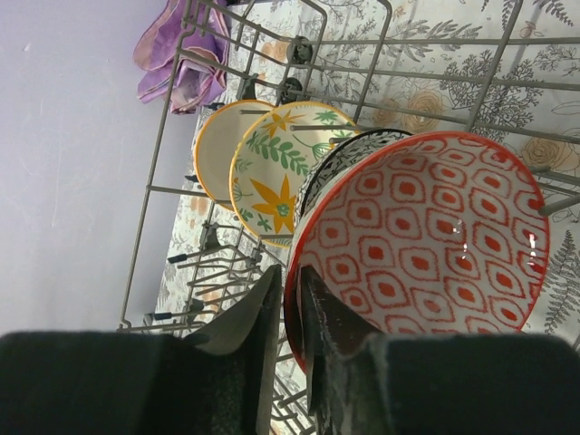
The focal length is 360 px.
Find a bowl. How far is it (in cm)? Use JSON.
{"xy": [275, 158], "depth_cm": 32.2}
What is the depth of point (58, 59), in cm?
57.8
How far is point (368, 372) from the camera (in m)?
0.036
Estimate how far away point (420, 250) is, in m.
0.182
